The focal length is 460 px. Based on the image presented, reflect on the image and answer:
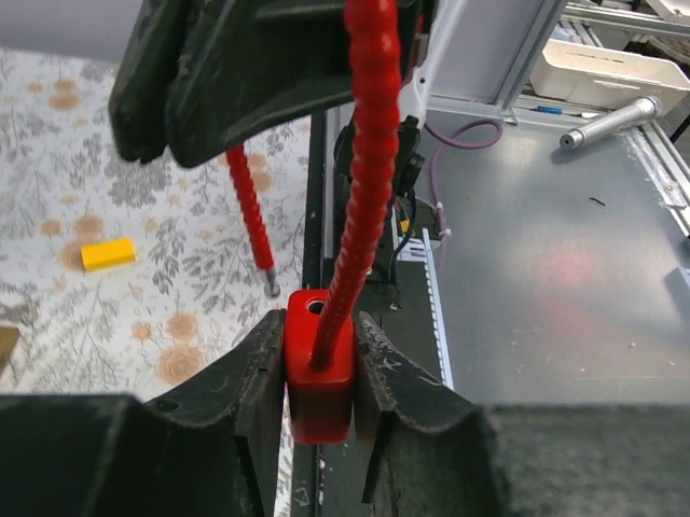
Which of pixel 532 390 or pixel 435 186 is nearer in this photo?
pixel 532 390

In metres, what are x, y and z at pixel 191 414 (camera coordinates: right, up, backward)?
(-0.023, -0.024, -0.069)

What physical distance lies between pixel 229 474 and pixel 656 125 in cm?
99.4

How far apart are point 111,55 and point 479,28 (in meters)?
0.570

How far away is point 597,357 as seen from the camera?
50.7cm

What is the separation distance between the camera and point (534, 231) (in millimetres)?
616

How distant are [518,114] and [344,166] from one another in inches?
18.14

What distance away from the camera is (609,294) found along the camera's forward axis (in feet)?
1.868

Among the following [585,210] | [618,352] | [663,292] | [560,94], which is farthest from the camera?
[560,94]

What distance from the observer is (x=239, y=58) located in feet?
0.308

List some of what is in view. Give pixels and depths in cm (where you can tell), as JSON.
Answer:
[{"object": "yellow block", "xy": [107, 253], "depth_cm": 47.0}, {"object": "ribbed red cable", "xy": [371, 162]}]

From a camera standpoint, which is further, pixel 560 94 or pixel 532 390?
pixel 560 94

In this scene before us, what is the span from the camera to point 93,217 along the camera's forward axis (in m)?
0.511

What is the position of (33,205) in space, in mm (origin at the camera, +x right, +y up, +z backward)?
(-353, 61, -507)

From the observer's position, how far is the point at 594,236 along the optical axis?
2.066ft

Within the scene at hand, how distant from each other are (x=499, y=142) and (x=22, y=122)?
2.224 feet

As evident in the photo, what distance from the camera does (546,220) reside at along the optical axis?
634 millimetres

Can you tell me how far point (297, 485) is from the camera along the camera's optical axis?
0.378 m
